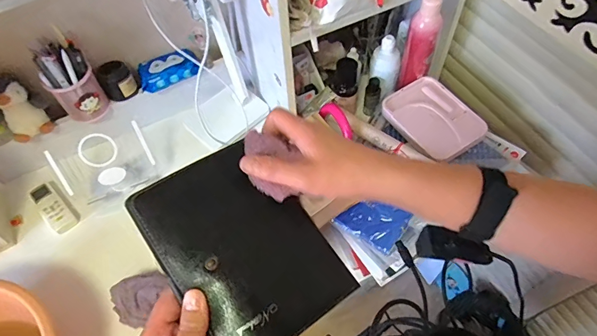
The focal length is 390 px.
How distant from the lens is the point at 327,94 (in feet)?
2.75

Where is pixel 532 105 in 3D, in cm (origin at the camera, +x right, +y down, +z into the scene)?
(45.4, -12.1, 76.4)

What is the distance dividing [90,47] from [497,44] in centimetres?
80.3

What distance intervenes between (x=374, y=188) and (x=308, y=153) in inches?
2.60

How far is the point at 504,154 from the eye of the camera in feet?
2.33

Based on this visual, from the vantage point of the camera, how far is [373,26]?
892mm

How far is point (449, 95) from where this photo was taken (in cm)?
76.8

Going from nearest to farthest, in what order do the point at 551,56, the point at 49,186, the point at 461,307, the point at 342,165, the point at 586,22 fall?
the point at 342,165, the point at 586,22, the point at 551,56, the point at 49,186, the point at 461,307

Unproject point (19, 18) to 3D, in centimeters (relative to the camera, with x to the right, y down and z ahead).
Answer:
(-49.2, -26.5, 69.7)

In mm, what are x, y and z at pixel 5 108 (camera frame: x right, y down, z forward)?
(-530, -108, 713)

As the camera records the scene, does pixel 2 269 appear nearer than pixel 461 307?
Yes

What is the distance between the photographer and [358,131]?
753 mm

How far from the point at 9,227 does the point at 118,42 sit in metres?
0.42

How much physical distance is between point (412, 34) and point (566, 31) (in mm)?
245

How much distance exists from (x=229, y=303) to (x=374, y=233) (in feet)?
1.12

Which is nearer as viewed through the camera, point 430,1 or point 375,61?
point 430,1

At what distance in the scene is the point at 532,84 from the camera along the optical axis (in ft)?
2.44

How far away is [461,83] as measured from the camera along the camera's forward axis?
914 millimetres

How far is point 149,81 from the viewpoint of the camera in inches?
31.28

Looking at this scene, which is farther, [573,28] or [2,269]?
[2,269]

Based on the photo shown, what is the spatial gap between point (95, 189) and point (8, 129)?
187 mm

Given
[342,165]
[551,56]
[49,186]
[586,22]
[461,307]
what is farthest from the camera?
[461,307]

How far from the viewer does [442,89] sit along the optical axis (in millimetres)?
773
